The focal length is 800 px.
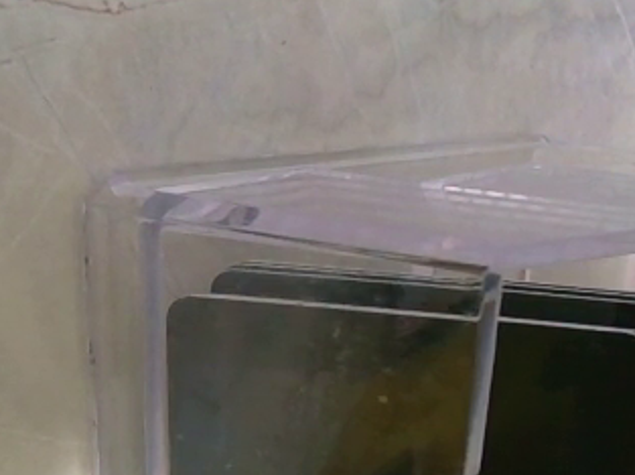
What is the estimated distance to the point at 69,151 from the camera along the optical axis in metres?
0.092

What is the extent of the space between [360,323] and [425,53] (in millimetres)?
57

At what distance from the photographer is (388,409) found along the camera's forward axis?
0.090 metres

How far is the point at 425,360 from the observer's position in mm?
89

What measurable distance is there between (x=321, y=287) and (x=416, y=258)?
0.46 inches

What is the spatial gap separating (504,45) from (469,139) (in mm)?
17

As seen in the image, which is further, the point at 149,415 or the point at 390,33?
the point at 390,33

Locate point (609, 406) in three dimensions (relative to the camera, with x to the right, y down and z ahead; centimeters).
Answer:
(3.2, 1.9, 8.8)

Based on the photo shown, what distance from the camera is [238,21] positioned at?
105 millimetres

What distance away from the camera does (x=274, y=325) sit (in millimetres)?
92

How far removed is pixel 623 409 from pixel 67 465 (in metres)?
0.068

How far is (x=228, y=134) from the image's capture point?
10.7 cm

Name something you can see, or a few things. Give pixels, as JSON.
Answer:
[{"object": "clear tray", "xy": [449, 193]}]

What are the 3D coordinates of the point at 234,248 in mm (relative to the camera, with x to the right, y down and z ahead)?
(-10, 2, 98)

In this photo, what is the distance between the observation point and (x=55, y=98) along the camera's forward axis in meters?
0.090

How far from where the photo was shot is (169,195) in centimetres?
10.1

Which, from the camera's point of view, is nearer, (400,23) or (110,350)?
(110,350)
